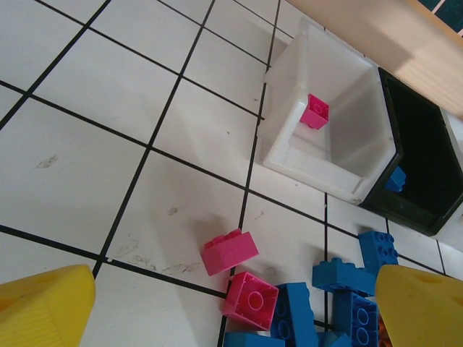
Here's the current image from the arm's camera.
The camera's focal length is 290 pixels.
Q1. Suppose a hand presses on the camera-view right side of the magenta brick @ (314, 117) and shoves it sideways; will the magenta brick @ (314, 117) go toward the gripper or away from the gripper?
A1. Toward the gripper.

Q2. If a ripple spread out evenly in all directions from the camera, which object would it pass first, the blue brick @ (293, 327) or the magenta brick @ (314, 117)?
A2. The blue brick.

